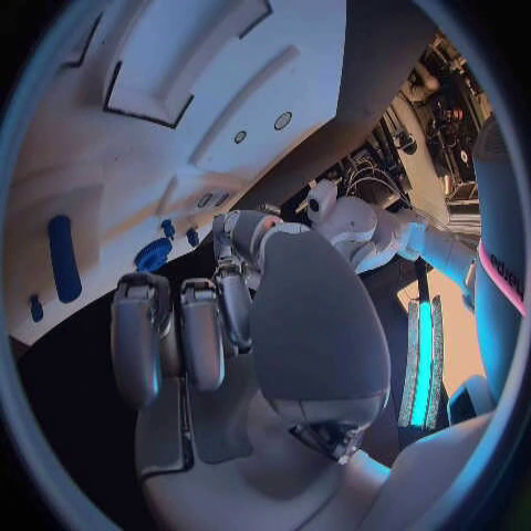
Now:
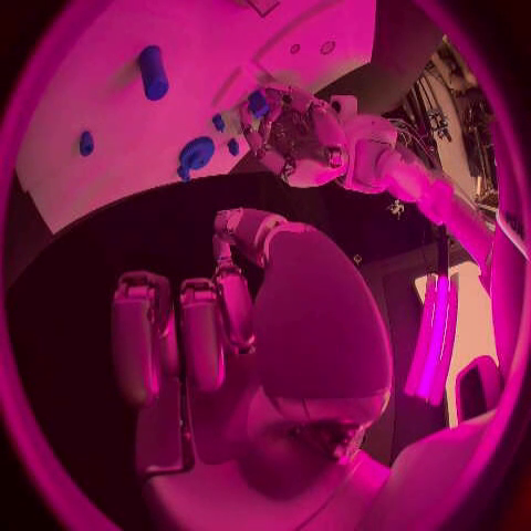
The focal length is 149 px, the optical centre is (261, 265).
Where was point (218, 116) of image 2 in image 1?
[166, 221]
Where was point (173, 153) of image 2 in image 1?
[128, 261]
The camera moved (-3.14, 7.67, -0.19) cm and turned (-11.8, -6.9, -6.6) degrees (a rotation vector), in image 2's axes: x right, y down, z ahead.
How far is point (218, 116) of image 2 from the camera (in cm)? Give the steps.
In image 1: (166, 221)
Lens distortion: too large to triangulate
Depth ~ 16.3 cm
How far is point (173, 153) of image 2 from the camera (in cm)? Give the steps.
In image 1: (128, 261)
Lens distortion: too large to triangulate
Depth ~ 17.8 cm
